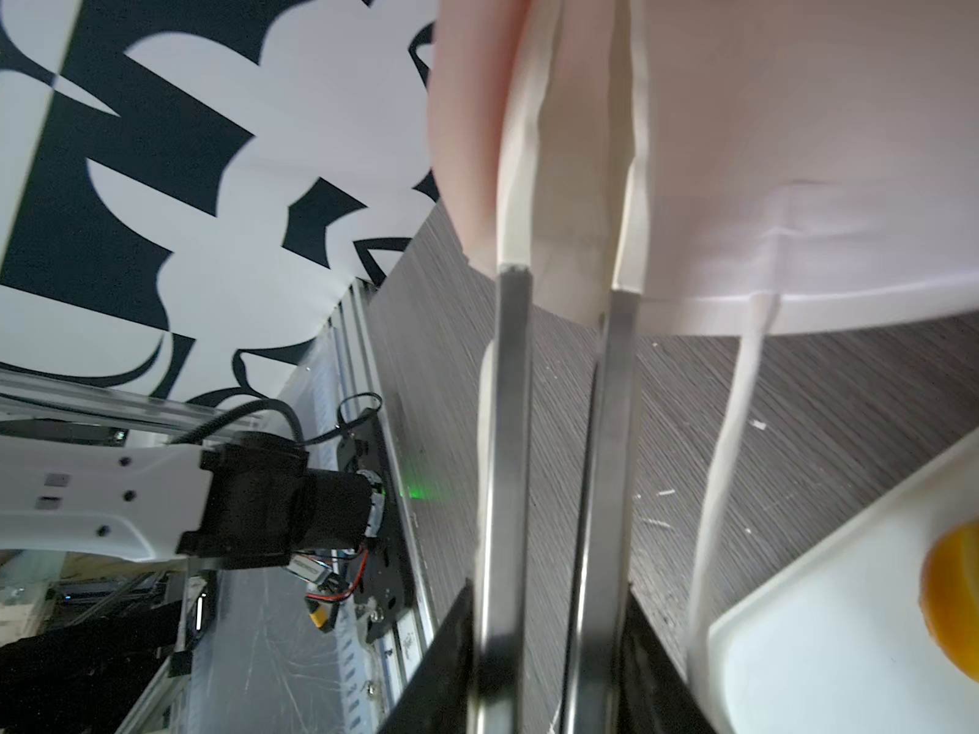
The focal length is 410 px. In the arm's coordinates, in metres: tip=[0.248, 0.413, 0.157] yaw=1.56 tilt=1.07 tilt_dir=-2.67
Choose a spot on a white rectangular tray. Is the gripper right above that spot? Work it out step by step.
White rectangular tray: pixel (827, 659)
Where the gripper would land: (542, 606)
Error right in the picture ~ 0.031 m
Error up in the picture ~ -0.023 m
Picture right, in the arm's axes = (cos(yaw), sin(yaw)) = (cos(1.56), sin(1.56)) = (0.011, 1.000)
Picture up, in the arm's axes = (-sin(yaw), cos(yaw)) = (-1.000, 0.011)
Move = error right * picture right + error up * picture up = 0.031 * (0.011, 1.000) + (-0.023) * (-1.000, 0.011) = (0.023, 0.031) m
New position = tip + move = (0.248, 0.413) + (0.023, 0.031) = (0.271, 0.444) m
Length of the move = sqrt(0.023**2 + 0.031**2) = 0.039 m
Lined up (within 0.02 m)? 0.039 >= 0.02, so no
